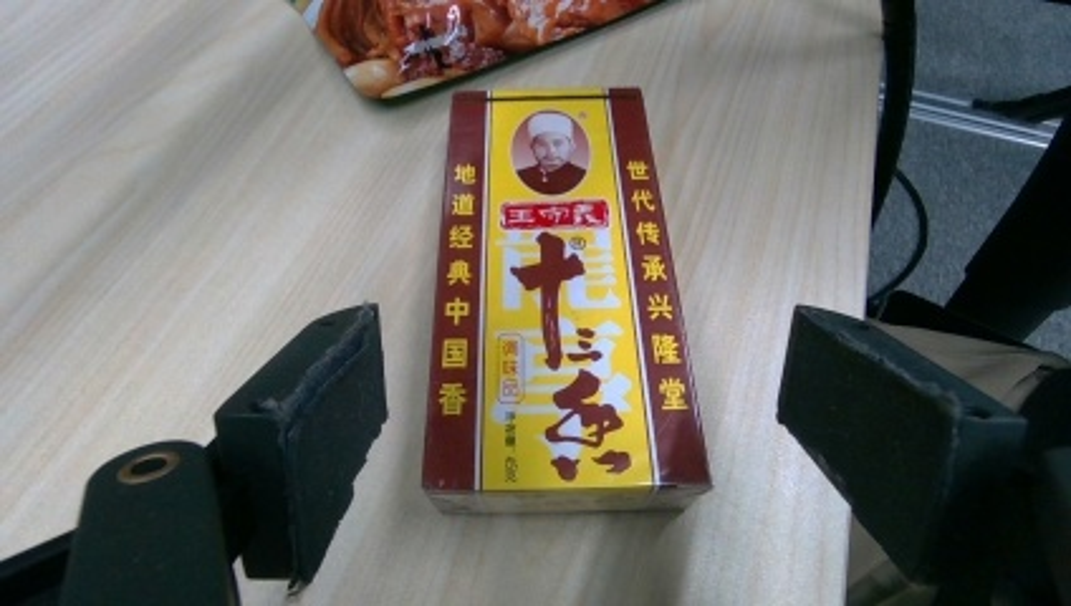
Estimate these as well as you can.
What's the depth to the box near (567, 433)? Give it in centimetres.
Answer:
11.3cm
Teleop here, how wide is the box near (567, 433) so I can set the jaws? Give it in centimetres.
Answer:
5.8cm
